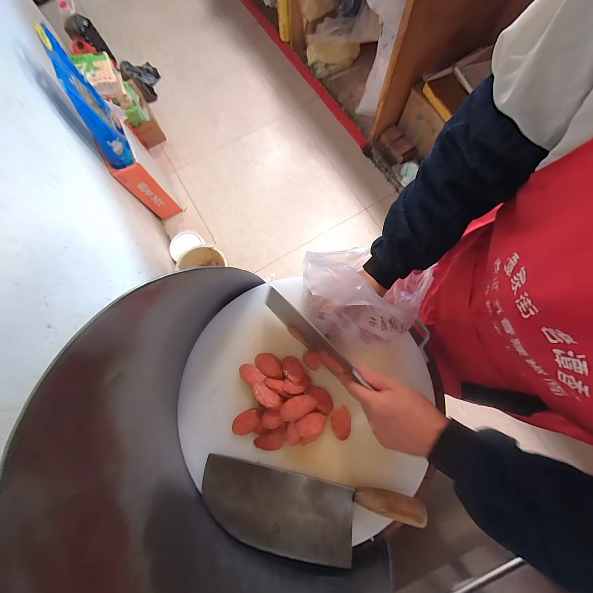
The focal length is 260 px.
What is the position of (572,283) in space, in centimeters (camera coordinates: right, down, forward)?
(18.3, -0.9, 17.1)

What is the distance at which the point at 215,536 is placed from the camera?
1.226 ft

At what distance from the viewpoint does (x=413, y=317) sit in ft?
1.404

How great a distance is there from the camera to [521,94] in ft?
0.744

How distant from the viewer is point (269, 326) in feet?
1.579

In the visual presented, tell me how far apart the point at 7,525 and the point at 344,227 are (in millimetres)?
1445

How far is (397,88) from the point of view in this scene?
1.184m

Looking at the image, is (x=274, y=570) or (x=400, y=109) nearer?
(x=274, y=570)

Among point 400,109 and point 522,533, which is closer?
point 522,533

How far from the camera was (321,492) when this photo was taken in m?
0.390

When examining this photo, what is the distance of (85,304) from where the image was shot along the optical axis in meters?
0.497

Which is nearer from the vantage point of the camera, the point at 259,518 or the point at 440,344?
the point at 259,518

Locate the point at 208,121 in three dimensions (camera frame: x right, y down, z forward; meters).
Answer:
(-0.534, -1.064, 1.572)

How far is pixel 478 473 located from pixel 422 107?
1.443m

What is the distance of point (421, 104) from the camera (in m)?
1.180

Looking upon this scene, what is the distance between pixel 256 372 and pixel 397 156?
1.412 metres

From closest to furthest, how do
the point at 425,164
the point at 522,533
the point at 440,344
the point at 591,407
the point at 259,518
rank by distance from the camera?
the point at 591,407 < the point at 522,533 < the point at 425,164 < the point at 259,518 < the point at 440,344

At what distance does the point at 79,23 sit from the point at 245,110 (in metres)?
1.007

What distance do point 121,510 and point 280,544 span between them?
0.225 metres

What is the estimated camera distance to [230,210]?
4.575ft

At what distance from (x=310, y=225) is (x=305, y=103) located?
87.9 cm

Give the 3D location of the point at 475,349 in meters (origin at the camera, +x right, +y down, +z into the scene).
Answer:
(0.269, 0.080, 0.388)

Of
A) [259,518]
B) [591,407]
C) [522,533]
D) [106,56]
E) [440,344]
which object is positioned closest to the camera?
[591,407]
